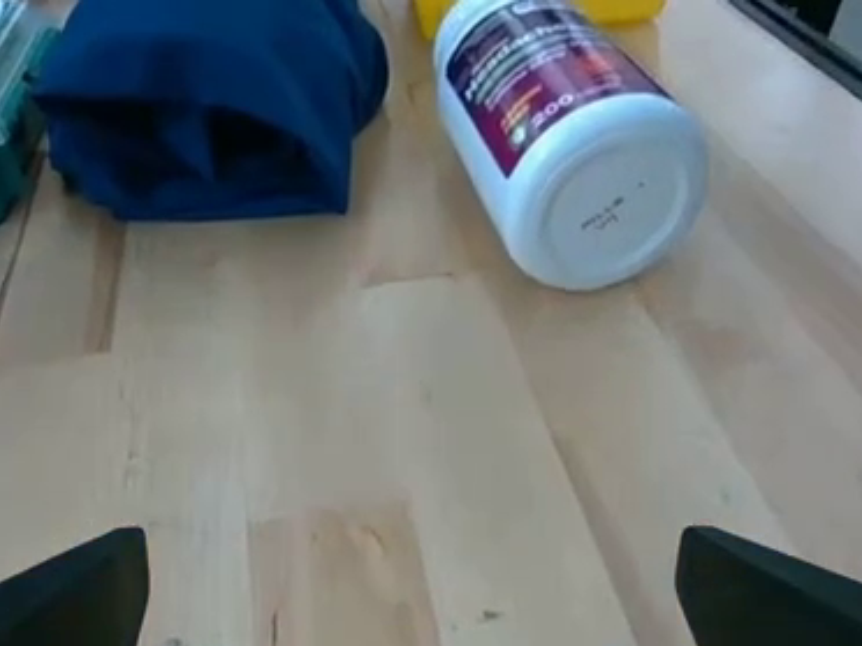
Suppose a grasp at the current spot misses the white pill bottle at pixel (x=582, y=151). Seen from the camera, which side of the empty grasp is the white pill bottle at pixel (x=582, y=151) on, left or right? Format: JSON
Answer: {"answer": "right"}
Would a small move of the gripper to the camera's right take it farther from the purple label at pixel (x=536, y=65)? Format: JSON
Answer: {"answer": "no"}
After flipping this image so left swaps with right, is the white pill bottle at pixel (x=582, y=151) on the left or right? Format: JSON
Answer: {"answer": "left"}
